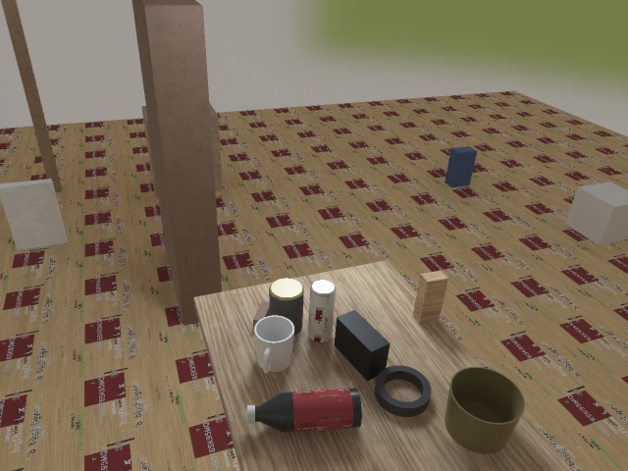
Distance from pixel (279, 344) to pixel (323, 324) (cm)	12.5
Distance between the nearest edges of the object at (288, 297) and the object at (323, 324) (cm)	1.6
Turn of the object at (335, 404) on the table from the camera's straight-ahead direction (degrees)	82
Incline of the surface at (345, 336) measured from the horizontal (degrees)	90
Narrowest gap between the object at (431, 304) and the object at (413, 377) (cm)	16.1
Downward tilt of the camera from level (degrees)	32
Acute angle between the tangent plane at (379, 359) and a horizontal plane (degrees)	90
